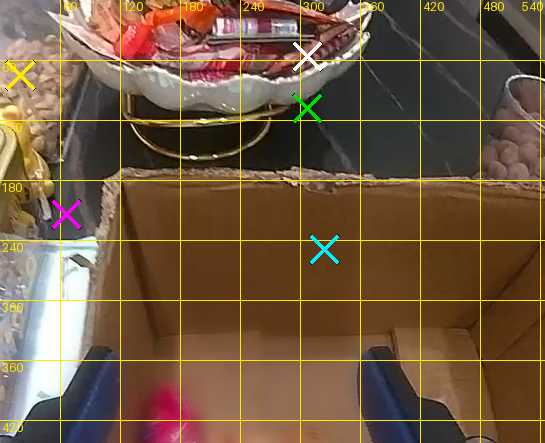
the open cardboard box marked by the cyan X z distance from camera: 239 millimeters.
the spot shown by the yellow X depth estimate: 448 millimeters.
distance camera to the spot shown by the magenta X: 369 millimeters.
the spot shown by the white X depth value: 369 millimeters.
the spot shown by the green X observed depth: 488 millimeters.
